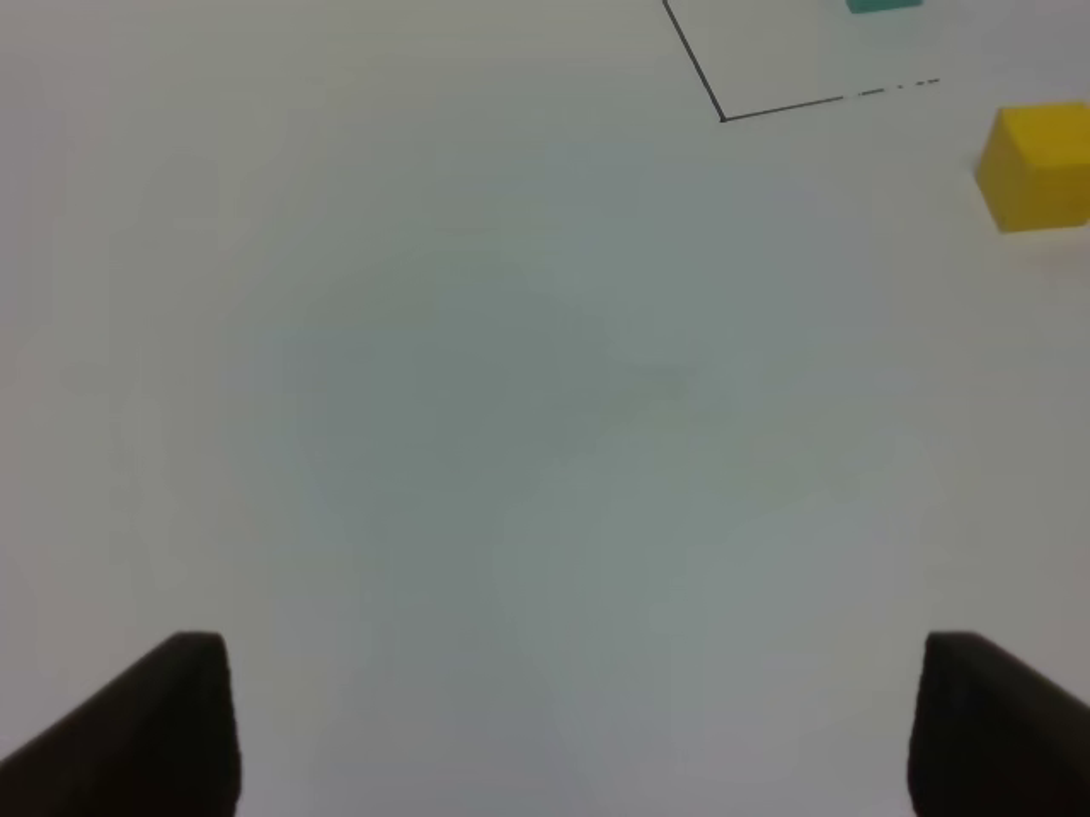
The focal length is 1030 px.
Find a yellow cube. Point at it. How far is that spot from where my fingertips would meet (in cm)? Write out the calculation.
Where the fingertips would meet: at (582, 666), depth ~ 12.4 cm
Yellow cube: at (1038, 165), depth ~ 46.5 cm
Forward = object depth - fingertip depth = 46.5 - 12.4 = 34.1 cm
Right of the fingertips ~ 21.2 cm
Down from the fingertips ~ -14.1 cm
Distance = sqrt(forward**2 + right**2 + down**2) = sqrt(34.1**2 + 21.2**2 + (-14.1)**2) = 42.6 cm
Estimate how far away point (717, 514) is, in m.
0.390
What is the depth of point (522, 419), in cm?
42.0
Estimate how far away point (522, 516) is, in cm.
39.0
